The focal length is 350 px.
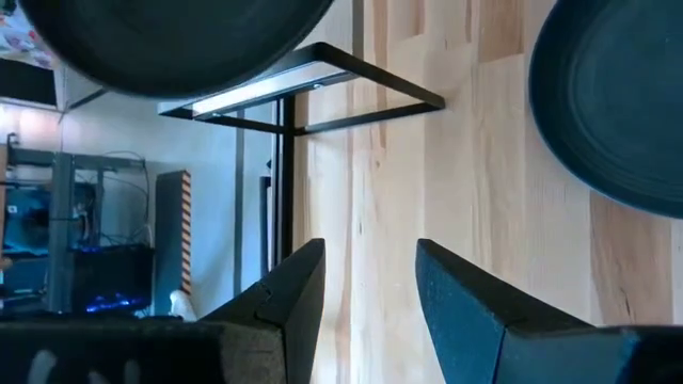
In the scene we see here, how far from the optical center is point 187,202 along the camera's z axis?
2.347 meters

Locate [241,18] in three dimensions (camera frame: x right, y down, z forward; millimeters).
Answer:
(-52, -89, 174)

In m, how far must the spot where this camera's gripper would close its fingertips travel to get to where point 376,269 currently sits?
0.273

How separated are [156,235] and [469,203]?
277.3cm

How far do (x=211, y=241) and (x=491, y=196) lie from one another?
6.849ft

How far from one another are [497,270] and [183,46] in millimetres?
286

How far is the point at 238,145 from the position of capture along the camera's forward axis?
200.6 centimetres

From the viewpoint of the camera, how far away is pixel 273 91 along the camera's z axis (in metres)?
0.262

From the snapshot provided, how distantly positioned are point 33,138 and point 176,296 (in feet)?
10.663

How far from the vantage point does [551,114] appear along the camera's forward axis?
0.841 feet

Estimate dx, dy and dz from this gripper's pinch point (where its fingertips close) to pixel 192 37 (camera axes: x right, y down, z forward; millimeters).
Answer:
(-89, -101, 70)

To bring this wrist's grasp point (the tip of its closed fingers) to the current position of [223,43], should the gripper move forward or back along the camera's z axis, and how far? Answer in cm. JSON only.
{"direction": "forward", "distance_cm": 6.5}

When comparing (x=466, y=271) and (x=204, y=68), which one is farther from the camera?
(x=204, y=68)

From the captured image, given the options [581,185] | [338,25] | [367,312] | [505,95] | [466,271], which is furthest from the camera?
[338,25]

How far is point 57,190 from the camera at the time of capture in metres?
2.364

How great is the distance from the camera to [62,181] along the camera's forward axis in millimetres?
2391

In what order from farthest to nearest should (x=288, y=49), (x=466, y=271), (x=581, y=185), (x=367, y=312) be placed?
(x=367, y=312)
(x=581, y=185)
(x=288, y=49)
(x=466, y=271)

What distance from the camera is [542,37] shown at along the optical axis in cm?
25.3

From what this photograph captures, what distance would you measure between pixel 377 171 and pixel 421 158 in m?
0.053

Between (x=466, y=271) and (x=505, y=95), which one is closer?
(x=466, y=271)

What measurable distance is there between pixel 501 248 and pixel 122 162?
3130mm

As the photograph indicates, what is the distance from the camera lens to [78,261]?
2269 mm

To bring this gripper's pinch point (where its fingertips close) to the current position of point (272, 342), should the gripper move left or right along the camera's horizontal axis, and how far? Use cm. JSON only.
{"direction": "left", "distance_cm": 2.1}

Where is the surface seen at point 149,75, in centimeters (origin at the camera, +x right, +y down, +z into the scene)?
(-9.9, -6.1, 17.6)

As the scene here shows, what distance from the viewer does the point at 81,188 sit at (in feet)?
8.696

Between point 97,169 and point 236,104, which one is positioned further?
point 97,169

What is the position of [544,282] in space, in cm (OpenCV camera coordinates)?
(16.1, 7.0, 27.5)
